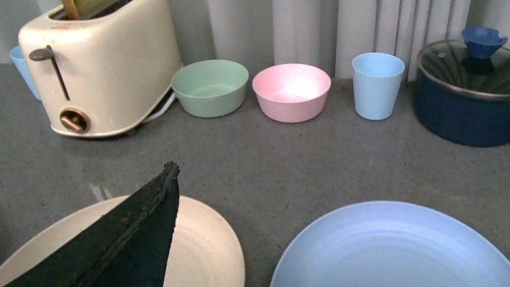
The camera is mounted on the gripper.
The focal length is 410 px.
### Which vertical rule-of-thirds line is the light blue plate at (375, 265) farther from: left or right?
left

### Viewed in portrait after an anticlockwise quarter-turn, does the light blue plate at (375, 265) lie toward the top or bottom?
top

